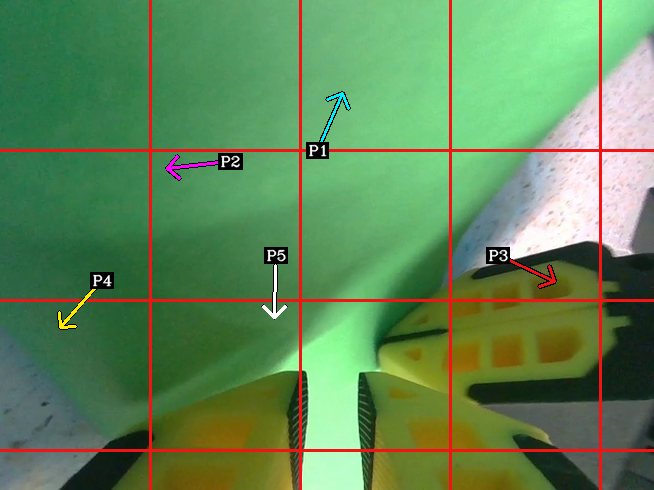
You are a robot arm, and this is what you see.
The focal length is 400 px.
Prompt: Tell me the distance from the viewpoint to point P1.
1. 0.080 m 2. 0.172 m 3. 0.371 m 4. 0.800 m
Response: 1. 0.080 m

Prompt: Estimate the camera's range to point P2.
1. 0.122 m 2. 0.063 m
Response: 2. 0.063 m

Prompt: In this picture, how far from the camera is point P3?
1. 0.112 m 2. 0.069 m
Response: 1. 0.112 m

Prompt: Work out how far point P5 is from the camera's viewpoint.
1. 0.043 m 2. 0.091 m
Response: 2. 0.091 m

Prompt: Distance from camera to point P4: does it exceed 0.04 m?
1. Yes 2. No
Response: 1. Yes

